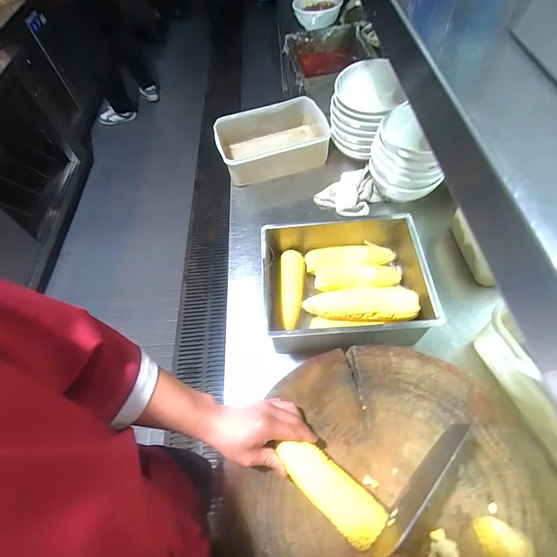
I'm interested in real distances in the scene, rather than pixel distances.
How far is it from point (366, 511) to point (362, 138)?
783 mm

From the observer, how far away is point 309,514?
44.1cm

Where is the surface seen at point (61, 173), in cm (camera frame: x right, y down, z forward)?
(-135.7, -65.6, 204.7)

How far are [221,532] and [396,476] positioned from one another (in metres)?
0.252

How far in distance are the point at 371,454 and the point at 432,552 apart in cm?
12.5

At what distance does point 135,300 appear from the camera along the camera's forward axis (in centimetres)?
168.2

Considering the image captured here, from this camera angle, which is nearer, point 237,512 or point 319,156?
point 237,512

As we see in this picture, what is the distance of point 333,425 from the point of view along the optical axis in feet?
1.643

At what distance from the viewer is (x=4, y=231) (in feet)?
4.776

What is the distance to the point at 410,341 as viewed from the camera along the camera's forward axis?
62.3 centimetres

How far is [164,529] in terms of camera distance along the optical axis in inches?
11.91

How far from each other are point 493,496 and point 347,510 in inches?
8.12

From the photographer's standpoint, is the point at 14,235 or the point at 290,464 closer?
the point at 290,464

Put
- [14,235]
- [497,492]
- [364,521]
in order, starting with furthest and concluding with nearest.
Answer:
[14,235], [497,492], [364,521]

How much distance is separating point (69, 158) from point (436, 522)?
2.479 m

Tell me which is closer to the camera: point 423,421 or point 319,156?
point 423,421

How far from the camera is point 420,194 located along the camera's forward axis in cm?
76.3

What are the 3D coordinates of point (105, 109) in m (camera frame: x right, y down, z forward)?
(-1.277, -1.246, 2.410)

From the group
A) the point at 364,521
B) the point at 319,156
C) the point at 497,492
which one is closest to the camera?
the point at 364,521

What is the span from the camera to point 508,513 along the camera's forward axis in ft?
1.402

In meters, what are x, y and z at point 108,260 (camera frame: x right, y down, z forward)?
(-0.954, -0.103, 1.835)

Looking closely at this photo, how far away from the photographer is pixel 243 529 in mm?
434

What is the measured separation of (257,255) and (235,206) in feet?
0.624
